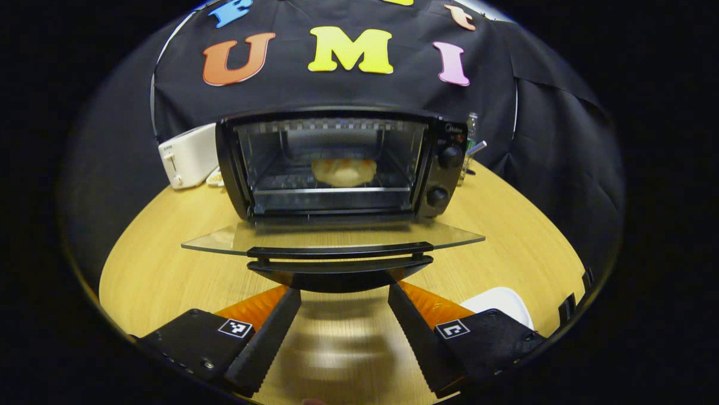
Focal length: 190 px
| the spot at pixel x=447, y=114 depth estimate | 63.9 centimeters |
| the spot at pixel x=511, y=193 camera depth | 40.7 centimeters |
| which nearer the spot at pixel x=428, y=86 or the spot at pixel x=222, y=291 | the spot at pixel x=222, y=291 |
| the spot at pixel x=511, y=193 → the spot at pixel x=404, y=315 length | 51.8 centimeters |
